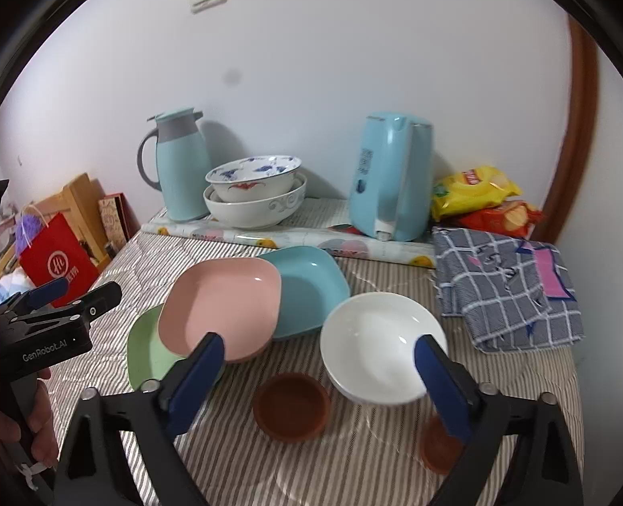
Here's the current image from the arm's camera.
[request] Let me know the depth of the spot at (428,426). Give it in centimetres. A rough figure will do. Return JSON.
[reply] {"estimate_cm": 17}
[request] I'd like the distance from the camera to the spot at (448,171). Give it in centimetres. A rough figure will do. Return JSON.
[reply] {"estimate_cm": 44}
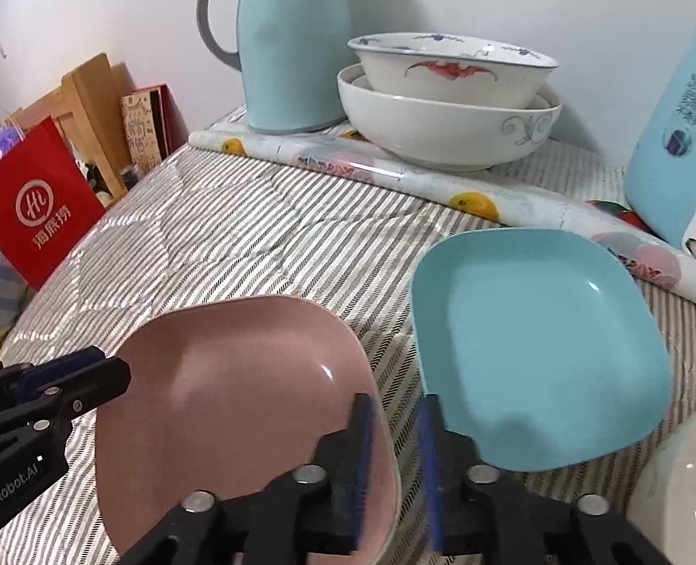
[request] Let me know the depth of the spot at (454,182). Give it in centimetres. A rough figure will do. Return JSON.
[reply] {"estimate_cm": 25}
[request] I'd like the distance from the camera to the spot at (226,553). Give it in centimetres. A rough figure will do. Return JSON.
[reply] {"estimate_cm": 6}
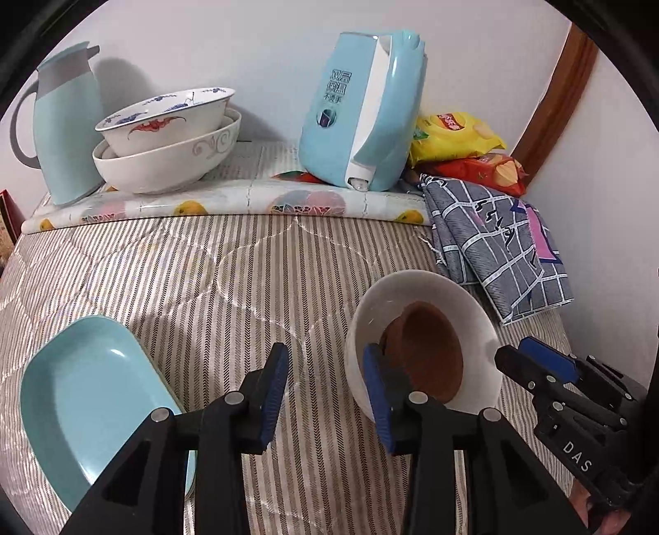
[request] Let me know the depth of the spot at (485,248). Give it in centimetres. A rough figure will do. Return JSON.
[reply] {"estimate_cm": 22}
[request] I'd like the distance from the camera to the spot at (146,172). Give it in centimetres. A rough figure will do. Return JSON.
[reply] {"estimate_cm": 18}
